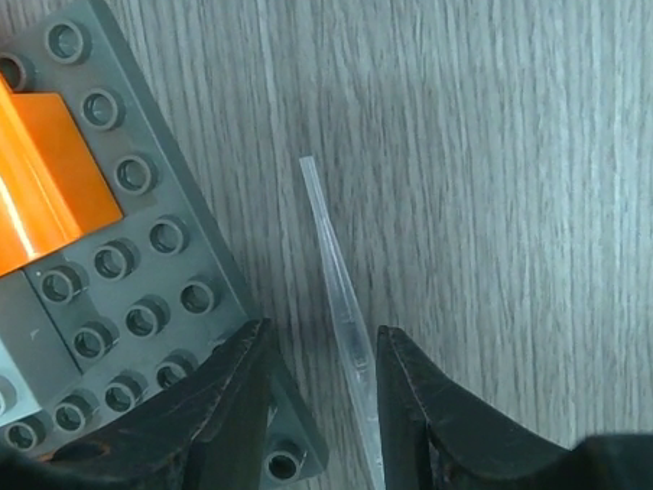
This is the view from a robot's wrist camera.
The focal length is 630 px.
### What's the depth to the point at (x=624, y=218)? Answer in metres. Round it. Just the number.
0.15

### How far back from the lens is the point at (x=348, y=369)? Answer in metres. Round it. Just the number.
0.16

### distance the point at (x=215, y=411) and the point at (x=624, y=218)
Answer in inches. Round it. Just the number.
4

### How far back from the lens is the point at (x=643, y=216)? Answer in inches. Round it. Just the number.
6

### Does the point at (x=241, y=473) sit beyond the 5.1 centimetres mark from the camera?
Yes.

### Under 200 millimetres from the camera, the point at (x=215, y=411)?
Yes.

